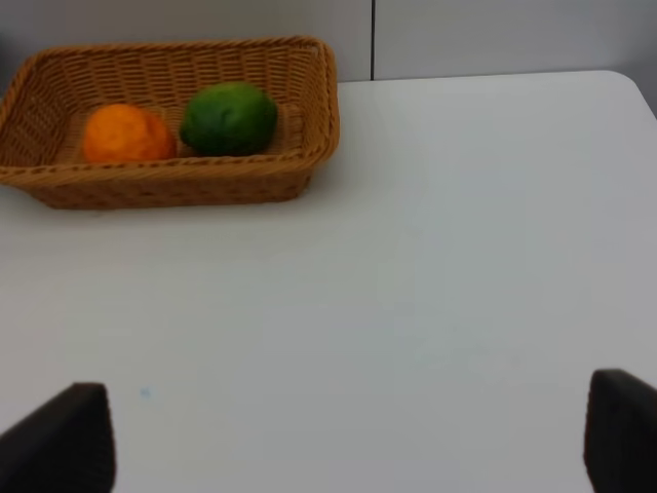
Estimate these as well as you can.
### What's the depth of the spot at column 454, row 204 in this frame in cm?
about 54.7 centimetres

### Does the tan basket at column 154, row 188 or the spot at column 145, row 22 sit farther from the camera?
the spot at column 145, row 22

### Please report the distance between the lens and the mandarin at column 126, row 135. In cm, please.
about 50.6 centimetres

